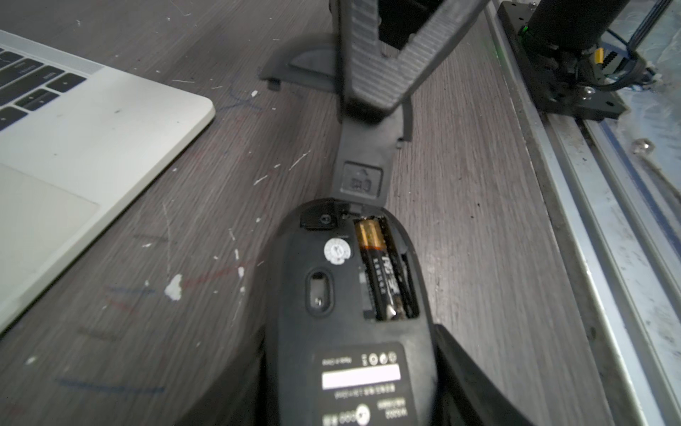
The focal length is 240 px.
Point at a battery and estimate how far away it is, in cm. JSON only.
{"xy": [384, 286], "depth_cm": 8.2}
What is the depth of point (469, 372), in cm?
6.8
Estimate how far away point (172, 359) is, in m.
0.09
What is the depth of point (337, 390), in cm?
6.4
